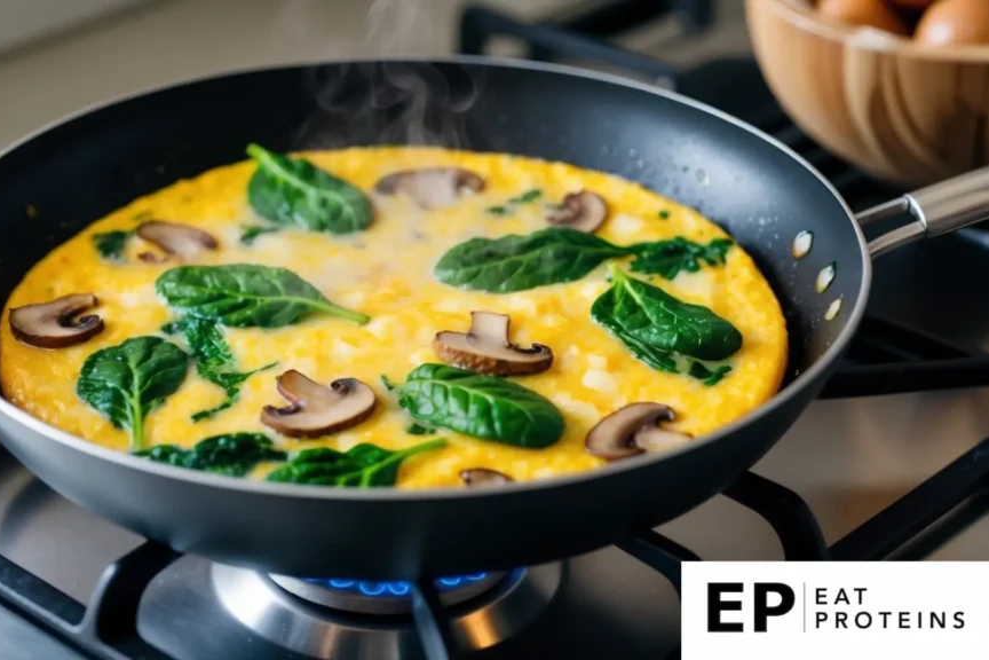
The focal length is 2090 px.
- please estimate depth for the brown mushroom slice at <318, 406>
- I'd say 0.662 metres.
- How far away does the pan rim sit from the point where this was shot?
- Somewhere near 0.555 metres.
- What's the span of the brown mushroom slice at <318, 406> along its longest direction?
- About 0.037 metres.
